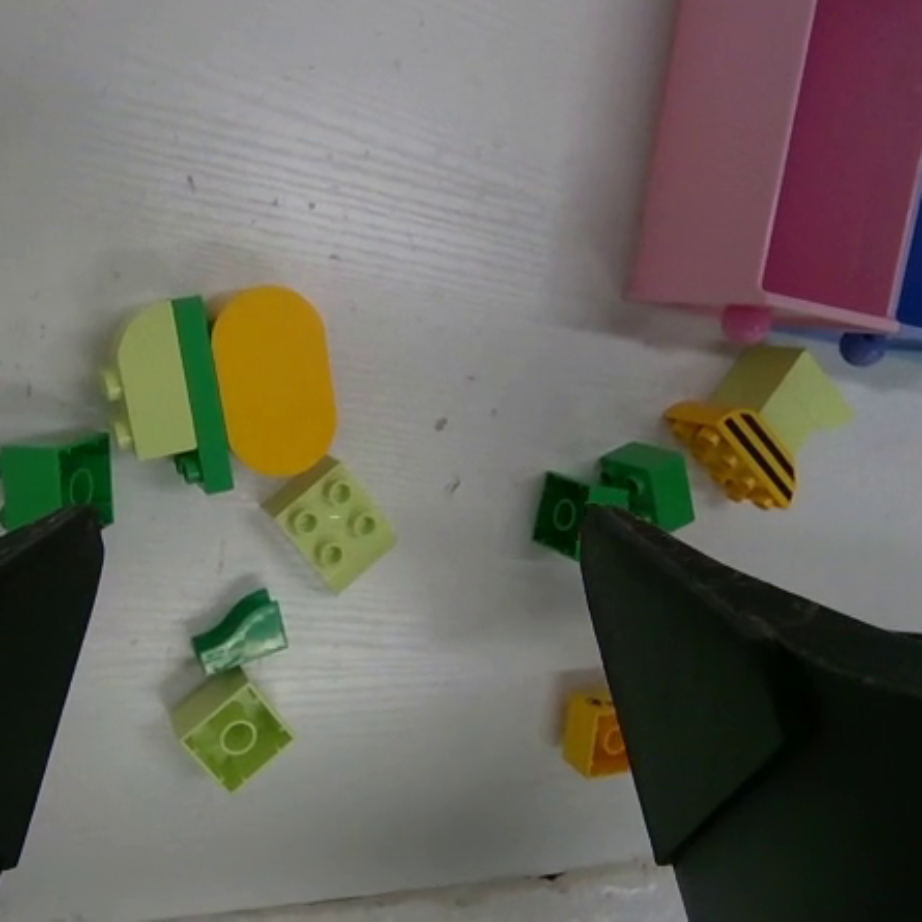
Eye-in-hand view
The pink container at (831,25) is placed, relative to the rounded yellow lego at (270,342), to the right in this shot.
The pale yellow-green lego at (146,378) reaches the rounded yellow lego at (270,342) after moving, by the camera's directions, 3.7 cm to the right, 1.2 cm up and 1.3 cm forward.
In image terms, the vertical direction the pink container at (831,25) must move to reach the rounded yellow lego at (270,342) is down.
